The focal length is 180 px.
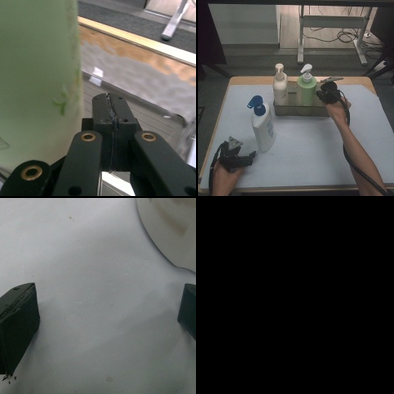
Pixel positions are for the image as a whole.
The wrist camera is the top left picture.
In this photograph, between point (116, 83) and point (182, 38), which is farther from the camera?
point (182, 38)

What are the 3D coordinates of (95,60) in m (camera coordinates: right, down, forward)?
(-0.004, -0.047, 0.218)

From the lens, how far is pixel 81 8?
1455 millimetres

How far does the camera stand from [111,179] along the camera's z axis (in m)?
0.172

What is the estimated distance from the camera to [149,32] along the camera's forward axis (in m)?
1.304

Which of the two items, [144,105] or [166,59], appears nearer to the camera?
[166,59]

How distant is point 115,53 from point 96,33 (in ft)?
0.095

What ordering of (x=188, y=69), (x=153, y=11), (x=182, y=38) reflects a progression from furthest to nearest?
(x=153, y=11)
(x=182, y=38)
(x=188, y=69)

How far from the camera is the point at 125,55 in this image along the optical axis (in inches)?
7.34

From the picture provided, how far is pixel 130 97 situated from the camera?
225 millimetres

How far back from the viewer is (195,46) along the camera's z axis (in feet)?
4.028

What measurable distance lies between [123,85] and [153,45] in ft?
0.399

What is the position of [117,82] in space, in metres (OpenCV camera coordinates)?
(0.024, -0.020, 0.231)

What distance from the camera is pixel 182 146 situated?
7.15 inches

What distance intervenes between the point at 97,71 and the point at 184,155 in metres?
0.137

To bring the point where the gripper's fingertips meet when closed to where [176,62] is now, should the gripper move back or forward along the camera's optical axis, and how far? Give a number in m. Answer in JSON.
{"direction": "forward", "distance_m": 0.051}

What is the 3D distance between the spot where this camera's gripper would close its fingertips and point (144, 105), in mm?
119

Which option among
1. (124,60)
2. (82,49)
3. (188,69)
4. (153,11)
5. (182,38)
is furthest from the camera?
(153,11)

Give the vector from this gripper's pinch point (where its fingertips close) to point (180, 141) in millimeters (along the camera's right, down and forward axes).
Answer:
(84, 41, 81)

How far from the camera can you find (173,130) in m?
0.203

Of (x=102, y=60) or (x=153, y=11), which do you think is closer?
(x=102, y=60)

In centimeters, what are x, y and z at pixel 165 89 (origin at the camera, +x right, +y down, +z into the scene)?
(7.3, -0.9, 19.5)

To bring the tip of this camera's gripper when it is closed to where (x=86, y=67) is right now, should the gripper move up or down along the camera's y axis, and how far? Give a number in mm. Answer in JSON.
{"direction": "up", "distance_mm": 48}

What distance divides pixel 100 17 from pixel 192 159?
1.418 meters

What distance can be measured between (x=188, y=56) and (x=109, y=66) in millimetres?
152

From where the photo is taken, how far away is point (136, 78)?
8.05 inches
